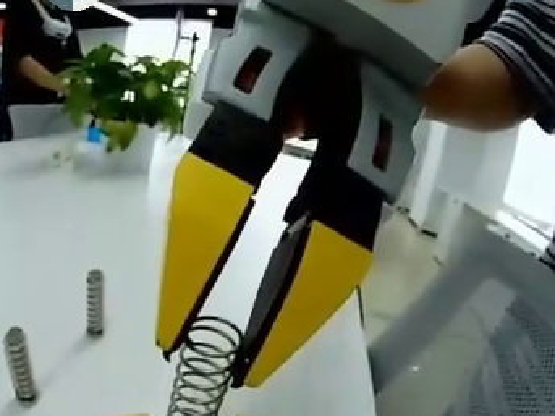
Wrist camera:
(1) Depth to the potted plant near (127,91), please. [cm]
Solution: 73.4 centimeters
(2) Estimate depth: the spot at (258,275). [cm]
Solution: 41.0 centimeters
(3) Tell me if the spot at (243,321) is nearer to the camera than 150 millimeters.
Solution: no
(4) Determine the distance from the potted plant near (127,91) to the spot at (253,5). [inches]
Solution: 28.8 inches
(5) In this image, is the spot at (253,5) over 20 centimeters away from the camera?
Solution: no
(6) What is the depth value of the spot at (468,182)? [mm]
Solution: 4325 millimeters
